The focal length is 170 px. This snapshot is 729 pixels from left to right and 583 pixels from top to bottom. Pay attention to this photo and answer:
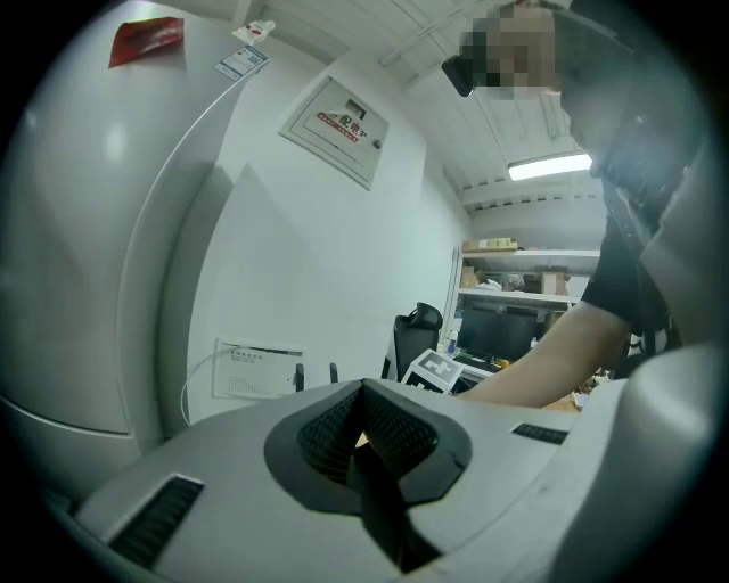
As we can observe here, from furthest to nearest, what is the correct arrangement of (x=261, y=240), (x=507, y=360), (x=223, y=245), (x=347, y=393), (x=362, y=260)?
(x=507, y=360), (x=362, y=260), (x=261, y=240), (x=223, y=245), (x=347, y=393)

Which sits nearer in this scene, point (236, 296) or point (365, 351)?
point (236, 296)

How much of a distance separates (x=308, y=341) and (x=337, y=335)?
135mm

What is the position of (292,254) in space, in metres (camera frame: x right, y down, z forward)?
(-0.257, -0.134, 0.584)

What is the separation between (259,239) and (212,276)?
0.190 metres

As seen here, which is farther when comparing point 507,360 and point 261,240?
point 507,360

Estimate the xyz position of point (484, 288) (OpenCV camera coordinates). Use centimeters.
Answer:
(129.9, -3.2, 162.4)

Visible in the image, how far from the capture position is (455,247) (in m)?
1.923

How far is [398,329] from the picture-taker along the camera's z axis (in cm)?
96.4

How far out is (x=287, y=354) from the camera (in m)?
0.581

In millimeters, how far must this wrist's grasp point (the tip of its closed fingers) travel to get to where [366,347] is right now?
762

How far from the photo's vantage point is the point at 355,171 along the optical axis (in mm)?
710

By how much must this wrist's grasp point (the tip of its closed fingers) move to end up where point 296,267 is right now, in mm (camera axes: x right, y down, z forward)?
(-252, -143, 489)

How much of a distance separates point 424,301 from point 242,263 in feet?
4.708

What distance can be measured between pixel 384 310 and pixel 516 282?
2.003 meters

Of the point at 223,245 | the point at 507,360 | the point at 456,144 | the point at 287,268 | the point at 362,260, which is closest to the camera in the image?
the point at 223,245

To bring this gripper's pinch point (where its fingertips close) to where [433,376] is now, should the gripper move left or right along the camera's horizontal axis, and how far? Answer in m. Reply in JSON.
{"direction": "right", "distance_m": 0.083}

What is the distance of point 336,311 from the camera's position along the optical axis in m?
0.718

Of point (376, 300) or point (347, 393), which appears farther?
point (376, 300)

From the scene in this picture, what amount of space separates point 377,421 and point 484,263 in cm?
230.2

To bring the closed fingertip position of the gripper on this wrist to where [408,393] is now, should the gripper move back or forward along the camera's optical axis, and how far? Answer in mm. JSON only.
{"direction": "back", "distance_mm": 24}

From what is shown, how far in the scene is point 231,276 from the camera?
0.465 metres

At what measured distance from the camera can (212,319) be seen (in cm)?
43.2

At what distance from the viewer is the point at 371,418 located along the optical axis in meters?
0.091

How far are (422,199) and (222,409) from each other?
6.323ft

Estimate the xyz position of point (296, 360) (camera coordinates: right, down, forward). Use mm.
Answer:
(-252, 260, 599)

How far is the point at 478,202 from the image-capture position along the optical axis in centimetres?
192.8
